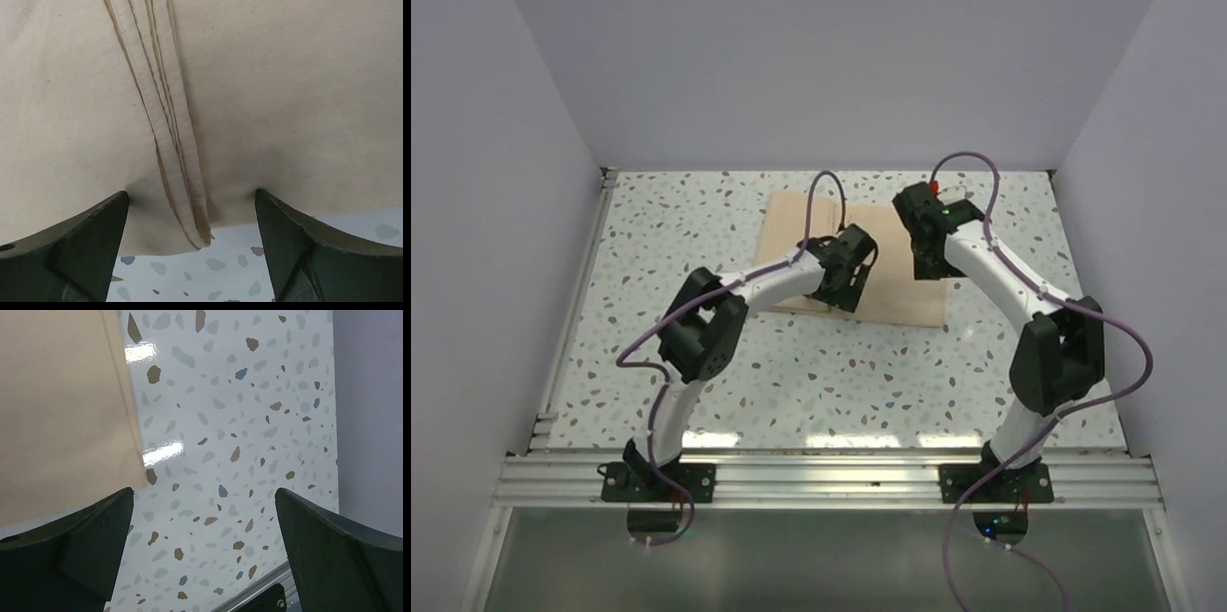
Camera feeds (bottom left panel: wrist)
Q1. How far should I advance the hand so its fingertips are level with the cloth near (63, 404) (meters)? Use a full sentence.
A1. The approach-axis offset between the TCP and the cloth near (63, 404) is 0.109m.

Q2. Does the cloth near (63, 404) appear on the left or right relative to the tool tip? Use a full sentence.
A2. Relative to my fingers, the cloth near (63, 404) is on my left.

